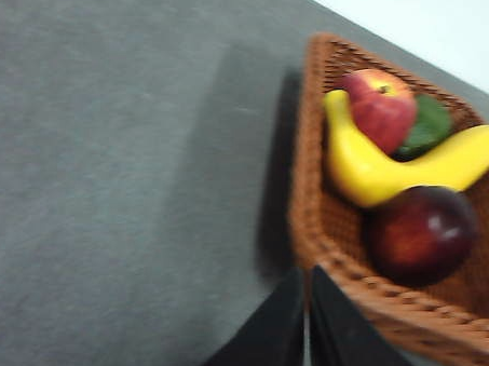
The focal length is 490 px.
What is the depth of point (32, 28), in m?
0.345
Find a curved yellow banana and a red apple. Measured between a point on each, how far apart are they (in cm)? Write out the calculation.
Curved yellow banana: at (402, 168), depth ≈ 34.9 cm
Red apple: at (382, 108), depth ≈ 35.8 cm
Difference in the image plane ≈ 4.6 cm
Depth difference = 35.8 − 34.9 = 0.9 cm
Distance = √(difference in the image plane² + depth difference²) = √(4.6² + 0.9²) = 4.7 cm
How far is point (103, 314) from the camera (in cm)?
22.3
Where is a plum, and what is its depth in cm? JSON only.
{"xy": [420, 231], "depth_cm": 29.8}
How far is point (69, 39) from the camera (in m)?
0.358
